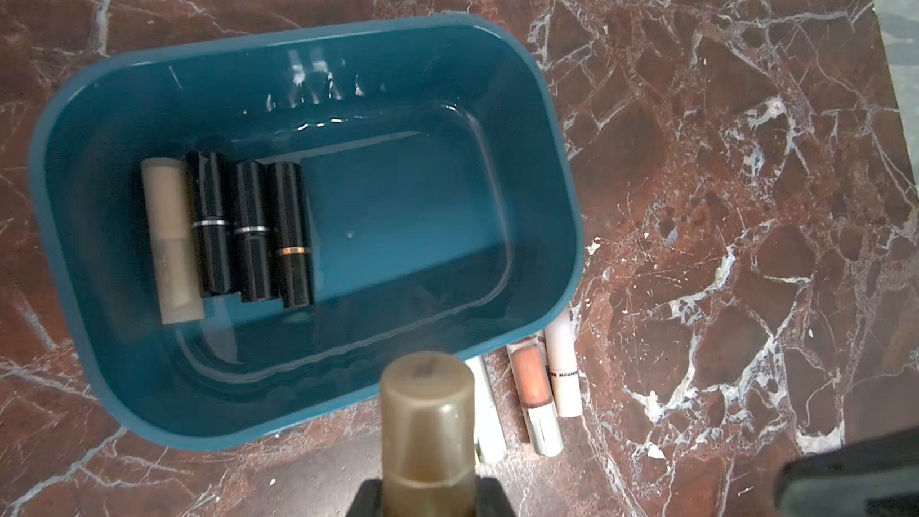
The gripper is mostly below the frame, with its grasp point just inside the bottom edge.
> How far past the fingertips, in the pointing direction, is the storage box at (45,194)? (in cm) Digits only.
9.2
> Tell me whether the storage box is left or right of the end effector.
left
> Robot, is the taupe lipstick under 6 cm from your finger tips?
yes
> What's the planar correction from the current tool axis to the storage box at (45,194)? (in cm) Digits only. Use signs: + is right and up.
(-15.8, 4.9)
